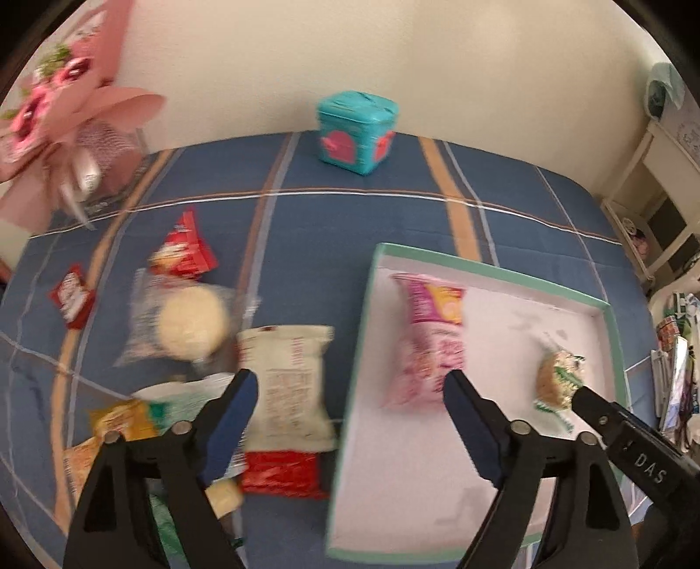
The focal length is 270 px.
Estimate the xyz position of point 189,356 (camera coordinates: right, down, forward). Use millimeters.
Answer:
(-111, 39, 161)

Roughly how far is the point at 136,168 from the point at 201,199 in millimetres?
196

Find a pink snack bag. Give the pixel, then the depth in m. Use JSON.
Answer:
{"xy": [431, 341], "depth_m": 0.163}

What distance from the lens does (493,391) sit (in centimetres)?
18.8

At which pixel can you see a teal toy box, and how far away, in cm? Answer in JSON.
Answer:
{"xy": [356, 131], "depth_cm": 24.8}

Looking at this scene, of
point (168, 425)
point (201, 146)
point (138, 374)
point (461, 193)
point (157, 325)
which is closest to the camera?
point (168, 425)

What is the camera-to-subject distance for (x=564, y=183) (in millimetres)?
369

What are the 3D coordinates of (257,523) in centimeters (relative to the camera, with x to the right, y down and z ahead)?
(-6.5, 16.0, 13.5)

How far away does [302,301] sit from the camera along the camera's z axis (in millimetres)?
217

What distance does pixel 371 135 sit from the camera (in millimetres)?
250

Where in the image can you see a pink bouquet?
[57,118]

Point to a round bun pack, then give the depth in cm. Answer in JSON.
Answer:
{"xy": [188, 324], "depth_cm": 15.8}

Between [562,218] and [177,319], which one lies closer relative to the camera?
[177,319]

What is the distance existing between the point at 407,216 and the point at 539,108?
0.352 metres

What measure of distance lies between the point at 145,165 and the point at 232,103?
0.602ft

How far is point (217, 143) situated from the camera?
1.102 feet

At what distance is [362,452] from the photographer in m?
0.165

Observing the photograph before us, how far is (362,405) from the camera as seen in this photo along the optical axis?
0.181 metres

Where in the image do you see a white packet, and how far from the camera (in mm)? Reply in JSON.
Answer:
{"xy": [288, 385], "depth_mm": 161}

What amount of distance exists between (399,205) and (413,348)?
0.170 metres

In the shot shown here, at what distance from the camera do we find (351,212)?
26.4 centimetres

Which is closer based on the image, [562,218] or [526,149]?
[562,218]
